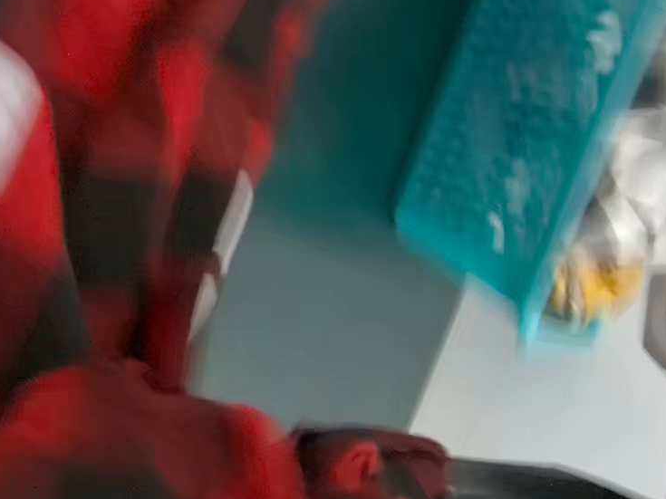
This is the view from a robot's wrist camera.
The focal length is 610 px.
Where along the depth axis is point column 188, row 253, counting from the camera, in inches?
8.6 inches, roughly.
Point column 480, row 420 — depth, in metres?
Roughly 0.685 metres from the viewpoint.
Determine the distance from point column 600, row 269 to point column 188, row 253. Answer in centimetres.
Around 43.7 centimetres, point to point.
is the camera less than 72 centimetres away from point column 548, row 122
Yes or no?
Yes
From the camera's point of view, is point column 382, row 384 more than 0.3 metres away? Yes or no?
Yes
